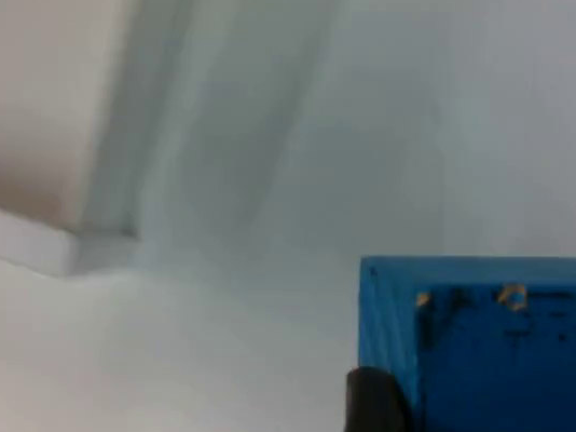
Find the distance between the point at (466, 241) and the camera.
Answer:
Roughly 24.3 cm.
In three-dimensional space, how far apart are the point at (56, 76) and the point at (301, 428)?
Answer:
Just about 15.2 cm.
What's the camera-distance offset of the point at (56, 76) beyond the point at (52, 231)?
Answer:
It's 6.0 cm deeper.
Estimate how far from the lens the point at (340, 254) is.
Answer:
23.9 cm from the camera.
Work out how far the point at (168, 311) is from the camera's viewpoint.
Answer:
About 23.2 cm.
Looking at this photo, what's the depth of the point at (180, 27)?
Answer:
24.1 cm.
